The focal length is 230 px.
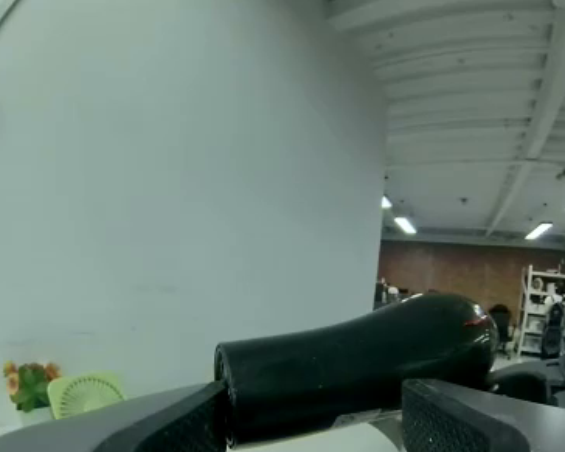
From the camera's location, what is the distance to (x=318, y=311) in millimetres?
987

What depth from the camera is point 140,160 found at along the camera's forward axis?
482mm

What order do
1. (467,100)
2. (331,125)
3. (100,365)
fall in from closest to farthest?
1. (100,365)
2. (331,125)
3. (467,100)

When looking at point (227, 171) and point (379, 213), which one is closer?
point (227, 171)

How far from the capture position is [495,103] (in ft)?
4.697

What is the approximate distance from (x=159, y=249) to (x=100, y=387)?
301mm

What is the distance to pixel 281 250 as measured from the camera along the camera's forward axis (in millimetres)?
810

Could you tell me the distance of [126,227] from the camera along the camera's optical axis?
45.5 cm

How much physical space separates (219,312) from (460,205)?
14.768 ft

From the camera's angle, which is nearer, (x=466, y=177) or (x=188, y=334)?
(x=188, y=334)

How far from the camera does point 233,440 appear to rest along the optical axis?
7.2cm

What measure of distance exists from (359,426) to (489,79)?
225.2cm

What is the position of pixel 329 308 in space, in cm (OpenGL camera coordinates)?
(22.5, -39.3, -106.1)

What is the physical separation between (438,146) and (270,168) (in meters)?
2.428

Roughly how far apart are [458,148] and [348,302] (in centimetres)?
227.8

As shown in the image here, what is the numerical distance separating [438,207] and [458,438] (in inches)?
188.82

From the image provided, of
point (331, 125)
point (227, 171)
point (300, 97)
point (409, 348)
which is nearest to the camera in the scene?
point (409, 348)

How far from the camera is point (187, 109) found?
22.22 inches

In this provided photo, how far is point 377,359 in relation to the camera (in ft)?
0.285

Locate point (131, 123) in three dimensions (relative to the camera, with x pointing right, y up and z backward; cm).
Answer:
(-32.6, 22.9, -46.4)

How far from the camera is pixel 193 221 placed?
22.50 inches

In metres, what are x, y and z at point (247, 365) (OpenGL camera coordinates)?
(-0.015, -0.055, -0.083)

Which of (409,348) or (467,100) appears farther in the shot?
(467,100)
